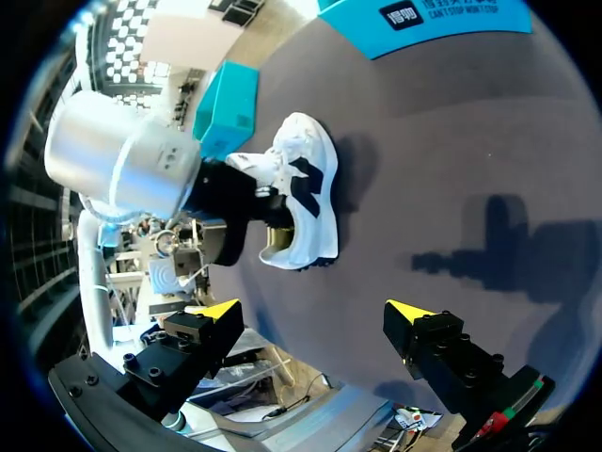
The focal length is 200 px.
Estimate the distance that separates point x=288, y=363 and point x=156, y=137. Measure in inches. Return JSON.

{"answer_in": 91.9}

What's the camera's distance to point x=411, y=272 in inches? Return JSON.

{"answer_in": 9.8}

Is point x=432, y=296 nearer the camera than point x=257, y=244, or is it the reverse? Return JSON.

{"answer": "point x=432, y=296"}

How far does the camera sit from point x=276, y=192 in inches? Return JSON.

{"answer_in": 9.2}

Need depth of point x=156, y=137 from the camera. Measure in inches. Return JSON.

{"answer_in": 4.8}

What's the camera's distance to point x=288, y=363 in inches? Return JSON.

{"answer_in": 73.0}

